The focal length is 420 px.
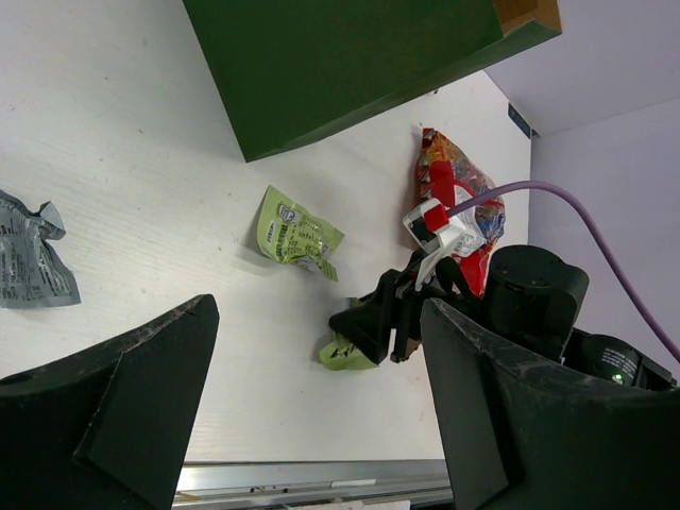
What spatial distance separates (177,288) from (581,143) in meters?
0.91

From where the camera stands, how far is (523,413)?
6.9cm

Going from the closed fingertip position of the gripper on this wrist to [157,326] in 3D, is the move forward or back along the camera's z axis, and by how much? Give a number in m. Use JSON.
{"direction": "back", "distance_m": 0.039}

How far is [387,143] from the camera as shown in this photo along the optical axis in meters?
0.58

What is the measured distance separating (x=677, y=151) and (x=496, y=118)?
332 millimetres

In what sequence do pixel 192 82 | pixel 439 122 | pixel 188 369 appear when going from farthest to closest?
1. pixel 439 122
2. pixel 192 82
3. pixel 188 369

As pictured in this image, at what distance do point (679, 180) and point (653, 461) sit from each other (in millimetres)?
948

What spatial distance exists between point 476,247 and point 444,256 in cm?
19.1

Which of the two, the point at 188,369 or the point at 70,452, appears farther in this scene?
the point at 188,369

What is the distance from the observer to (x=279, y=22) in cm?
32.4

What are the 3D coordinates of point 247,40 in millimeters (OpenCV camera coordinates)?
(-73, -188, 356)

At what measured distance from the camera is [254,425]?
407mm

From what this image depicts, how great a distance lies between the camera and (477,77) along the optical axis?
2.572 feet

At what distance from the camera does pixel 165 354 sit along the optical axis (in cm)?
10.7

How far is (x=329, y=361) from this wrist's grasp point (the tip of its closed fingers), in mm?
331

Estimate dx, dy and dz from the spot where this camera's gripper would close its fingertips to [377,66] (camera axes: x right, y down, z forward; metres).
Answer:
(0.036, -0.147, 0.132)

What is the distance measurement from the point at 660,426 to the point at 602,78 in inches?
37.30

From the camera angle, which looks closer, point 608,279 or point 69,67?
point 69,67

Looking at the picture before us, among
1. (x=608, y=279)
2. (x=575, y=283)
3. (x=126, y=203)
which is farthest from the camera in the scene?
(x=608, y=279)

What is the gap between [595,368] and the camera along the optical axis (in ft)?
1.07

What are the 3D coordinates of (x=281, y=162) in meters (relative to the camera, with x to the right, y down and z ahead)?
(-0.056, -0.106, 0.456)

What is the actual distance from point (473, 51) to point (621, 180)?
2.533 feet

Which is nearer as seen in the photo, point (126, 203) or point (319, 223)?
point (126, 203)

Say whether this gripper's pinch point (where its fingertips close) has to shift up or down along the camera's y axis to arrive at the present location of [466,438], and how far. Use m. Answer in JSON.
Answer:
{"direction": "down", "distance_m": 0.026}

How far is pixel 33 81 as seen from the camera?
12.12 inches

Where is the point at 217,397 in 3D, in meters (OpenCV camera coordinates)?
(-0.106, 0.128, 0.384)

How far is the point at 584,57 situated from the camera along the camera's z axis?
742 millimetres
